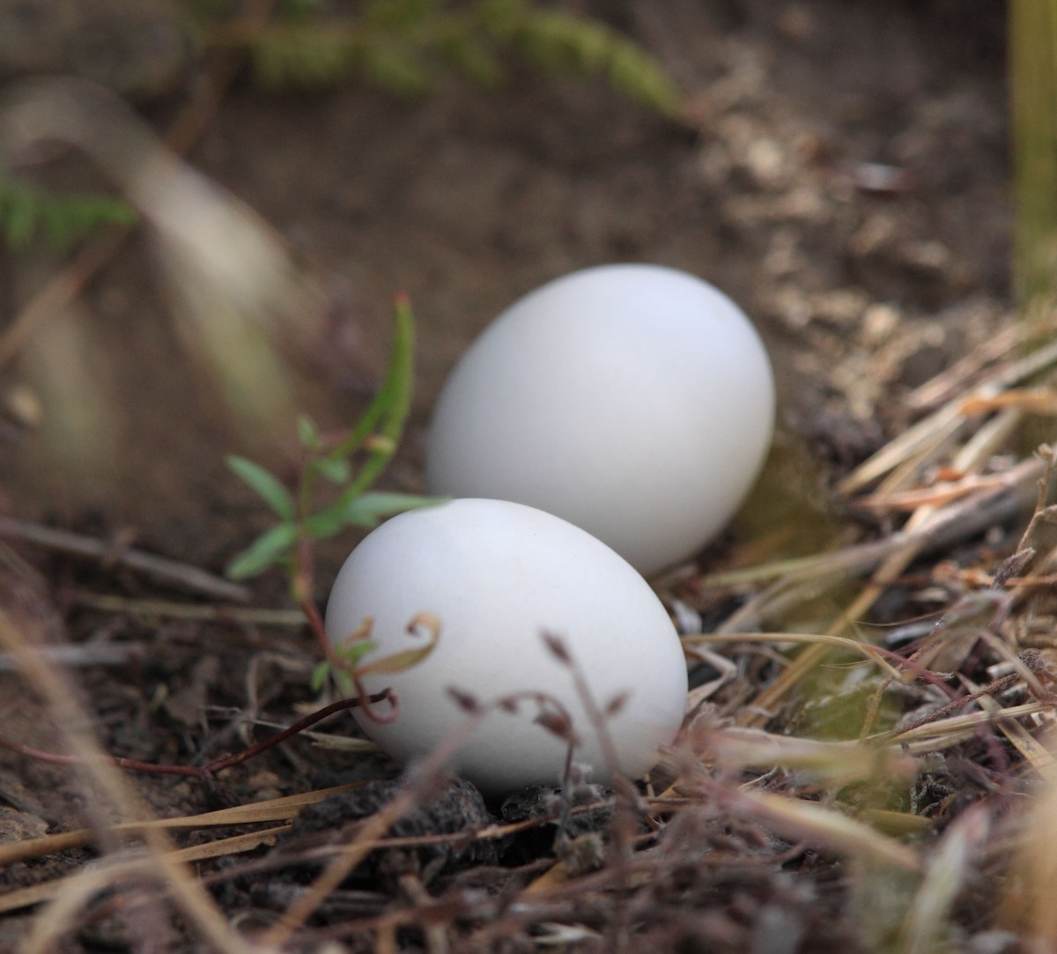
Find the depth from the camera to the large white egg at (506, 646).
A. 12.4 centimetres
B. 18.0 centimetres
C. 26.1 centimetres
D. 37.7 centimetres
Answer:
B
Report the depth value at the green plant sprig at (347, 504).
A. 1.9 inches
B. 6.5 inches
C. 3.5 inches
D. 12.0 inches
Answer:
B
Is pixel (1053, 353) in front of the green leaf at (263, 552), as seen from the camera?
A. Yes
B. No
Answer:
B
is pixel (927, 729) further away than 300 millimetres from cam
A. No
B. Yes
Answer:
A
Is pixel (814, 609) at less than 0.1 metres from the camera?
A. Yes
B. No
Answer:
B
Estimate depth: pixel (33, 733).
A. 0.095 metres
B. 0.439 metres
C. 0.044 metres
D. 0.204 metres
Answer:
D
